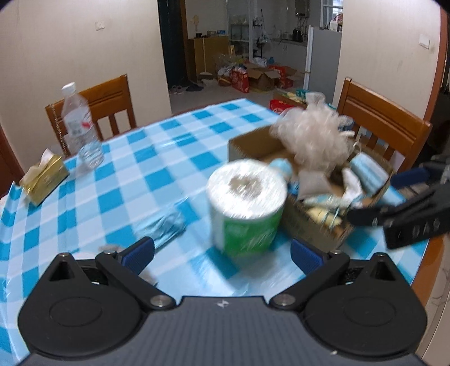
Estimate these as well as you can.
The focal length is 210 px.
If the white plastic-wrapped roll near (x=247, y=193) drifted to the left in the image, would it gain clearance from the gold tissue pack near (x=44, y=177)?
no
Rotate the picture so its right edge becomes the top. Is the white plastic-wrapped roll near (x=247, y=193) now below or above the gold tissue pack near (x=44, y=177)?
above
